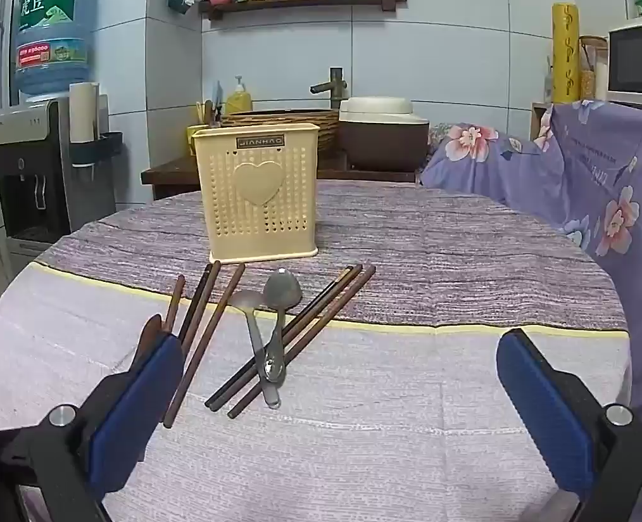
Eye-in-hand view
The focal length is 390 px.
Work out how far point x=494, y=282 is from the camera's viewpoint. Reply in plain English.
The distance from the camera to point x=494, y=282 is 37.8 centimeters.
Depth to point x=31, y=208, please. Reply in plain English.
The range from the camera to point x=31, y=208 is 94.8 centimeters.
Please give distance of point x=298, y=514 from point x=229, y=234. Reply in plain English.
distance from point x=298, y=514 to point x=229, y=234 is roughly 33.5 centimeters
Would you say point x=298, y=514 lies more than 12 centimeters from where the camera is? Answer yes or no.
yes
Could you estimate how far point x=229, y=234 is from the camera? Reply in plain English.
Measured from the camera, point x=229, y=234 is 44.7 centimeters away.
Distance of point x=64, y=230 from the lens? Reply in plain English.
The range from the camera to point x=64, y=230 is 95.9 centimeters.
